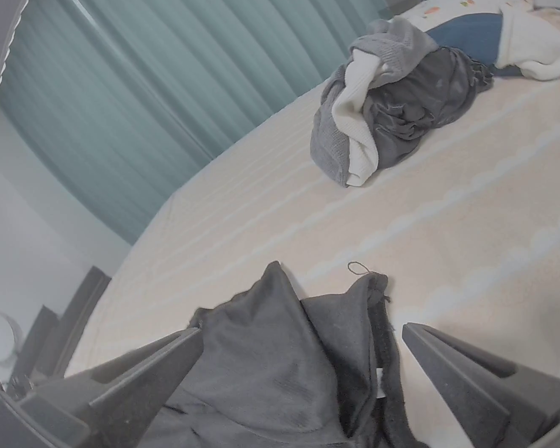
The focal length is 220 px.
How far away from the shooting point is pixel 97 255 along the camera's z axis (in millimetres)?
1967

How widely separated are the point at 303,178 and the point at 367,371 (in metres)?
0.293

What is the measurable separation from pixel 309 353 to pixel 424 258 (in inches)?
4.27

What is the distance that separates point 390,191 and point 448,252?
9.6 cm

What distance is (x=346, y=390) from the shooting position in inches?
4.21

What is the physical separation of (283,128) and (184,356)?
72.8cm

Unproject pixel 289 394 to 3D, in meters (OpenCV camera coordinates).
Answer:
(0.005, 0.115, 0.126)

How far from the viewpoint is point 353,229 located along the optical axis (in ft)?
0.686

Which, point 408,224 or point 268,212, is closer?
point 408,224

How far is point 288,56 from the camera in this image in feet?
3.864

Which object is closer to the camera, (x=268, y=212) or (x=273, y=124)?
(x=268, y=212)

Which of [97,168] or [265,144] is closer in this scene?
[265,144]

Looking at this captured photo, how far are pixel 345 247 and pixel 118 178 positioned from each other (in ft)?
7.425

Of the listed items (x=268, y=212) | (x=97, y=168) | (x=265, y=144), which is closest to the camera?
(x=268, y=212)

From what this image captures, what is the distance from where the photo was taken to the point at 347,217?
227 millimetres

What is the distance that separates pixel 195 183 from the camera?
3.735 ft

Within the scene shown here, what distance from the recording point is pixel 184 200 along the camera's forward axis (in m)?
1.002

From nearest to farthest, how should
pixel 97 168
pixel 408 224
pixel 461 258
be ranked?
pixel 461 258 < pixel 408 224 < pixel 97 168

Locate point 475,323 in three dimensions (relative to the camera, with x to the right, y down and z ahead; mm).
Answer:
(113, 59, 92)

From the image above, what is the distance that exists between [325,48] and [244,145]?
88.2 centimetres

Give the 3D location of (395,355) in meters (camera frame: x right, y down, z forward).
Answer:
(0.069, 0.082, 0.112)

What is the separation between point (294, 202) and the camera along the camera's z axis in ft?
1.044

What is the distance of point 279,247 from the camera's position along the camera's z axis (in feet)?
0.880
